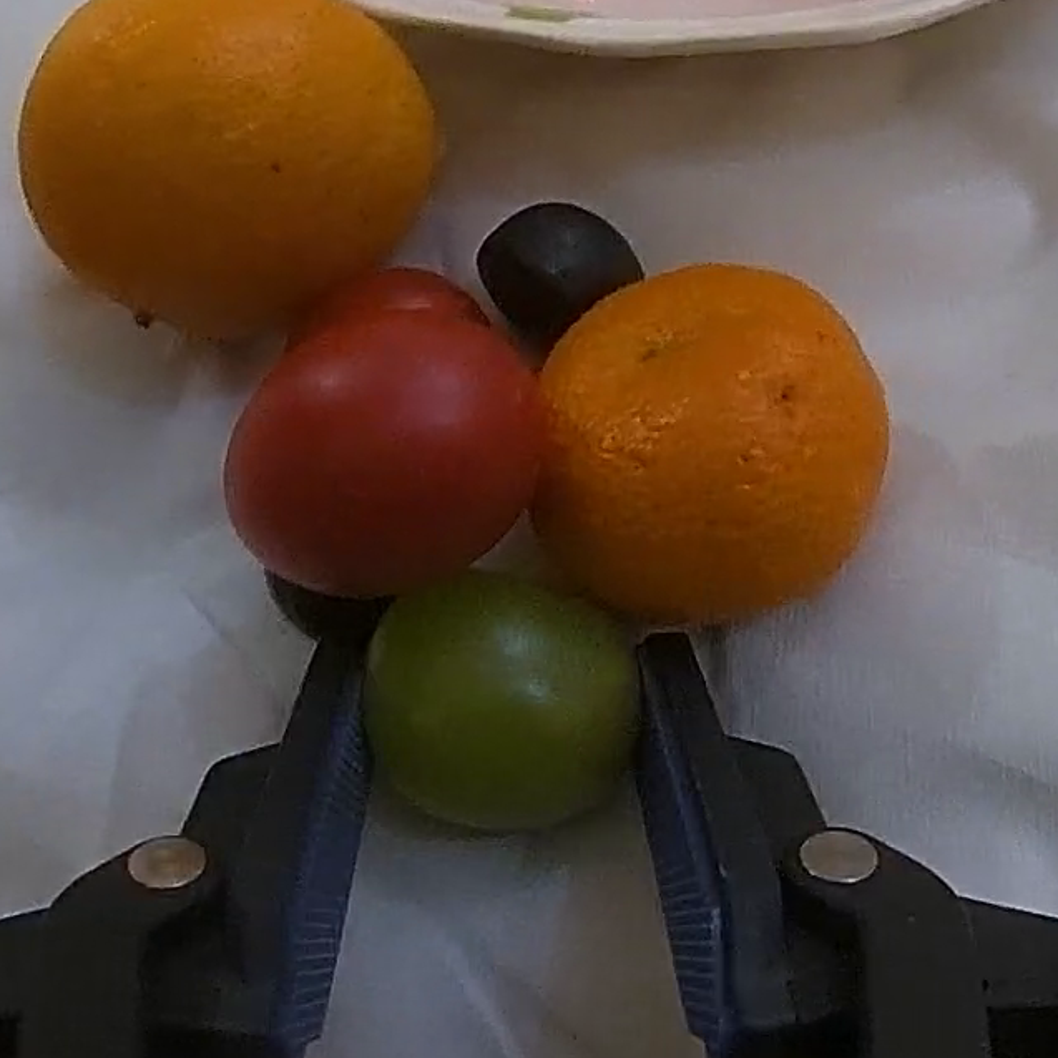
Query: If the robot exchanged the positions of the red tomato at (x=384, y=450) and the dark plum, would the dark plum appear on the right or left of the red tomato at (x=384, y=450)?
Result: Left.
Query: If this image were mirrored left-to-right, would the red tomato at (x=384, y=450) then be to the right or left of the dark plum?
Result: Right.
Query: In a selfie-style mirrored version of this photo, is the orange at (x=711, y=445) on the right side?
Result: No.
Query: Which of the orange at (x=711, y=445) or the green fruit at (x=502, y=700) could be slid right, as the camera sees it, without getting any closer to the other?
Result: The orange.
